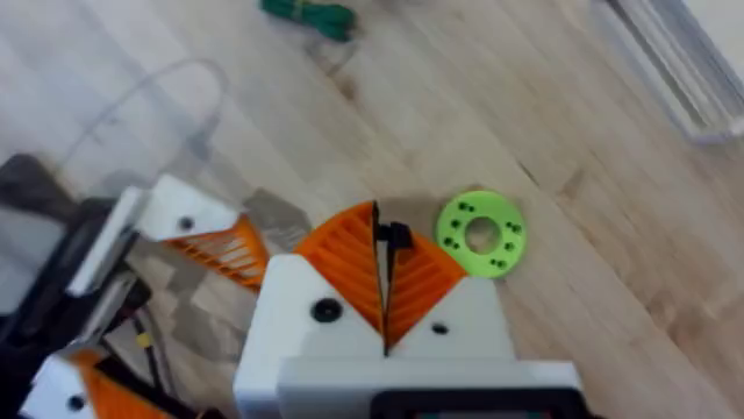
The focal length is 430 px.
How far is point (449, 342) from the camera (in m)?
0.133
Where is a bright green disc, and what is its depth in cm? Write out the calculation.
Position in the image: (477, 204)
Edge pixels: (451, 202), (517, 262)
Apparent size = √((517 − 451)² + (262 − 202)²) = 89 px
Actual size ≈ 8.8 cm
Distance = focal length × actual size / apparent size = 430 × 8.8 / 89 = 42.5 cm
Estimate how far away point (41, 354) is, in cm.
25.8
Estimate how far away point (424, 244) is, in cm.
18.5
